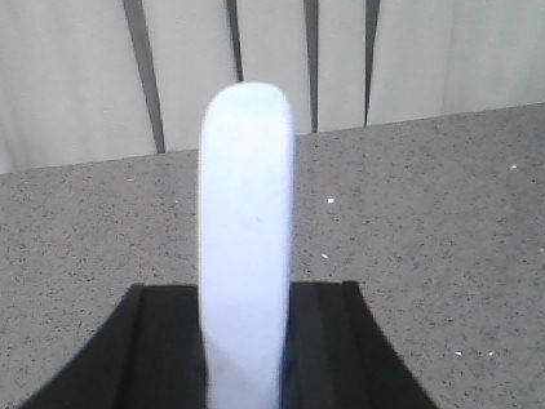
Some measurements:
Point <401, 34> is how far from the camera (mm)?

Around 668 mm.

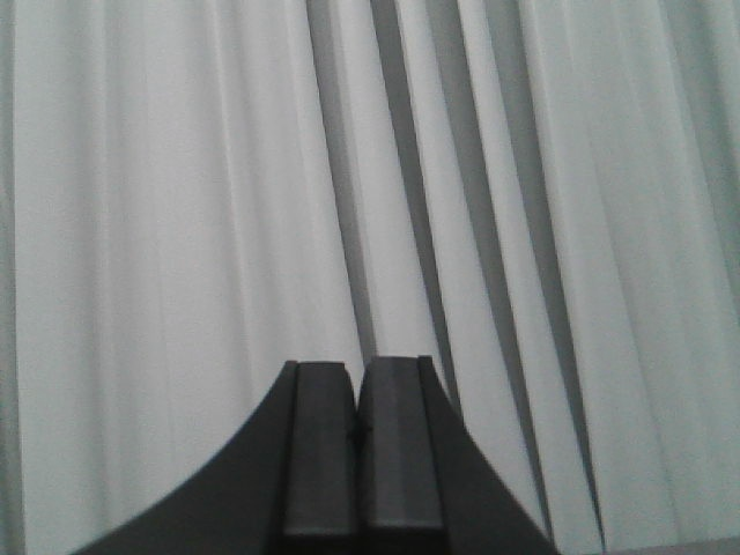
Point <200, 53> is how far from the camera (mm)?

Around 832 mm.

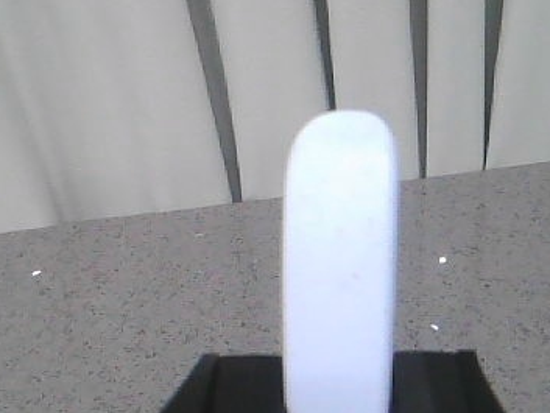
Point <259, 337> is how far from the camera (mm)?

Around 578 mm.

